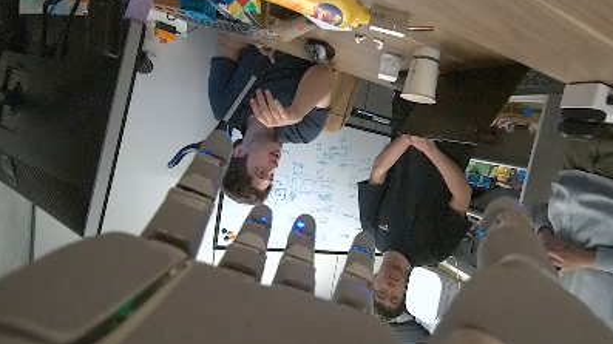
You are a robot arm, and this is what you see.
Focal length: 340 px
**Question:** Looking at this photo, is point (20, 165) farther from the camera than point (156, 202)? (yes/no)
**Answer:** no

**Question:** How far away does point (539, 39) sit from the point where this was shot in feet? Leave out the unit.
**Answer:** 1.6

**Question:** Which object lies further away from the lens, point (227, 42) or point (454, 2)?
**Answer:** point (227, 42)

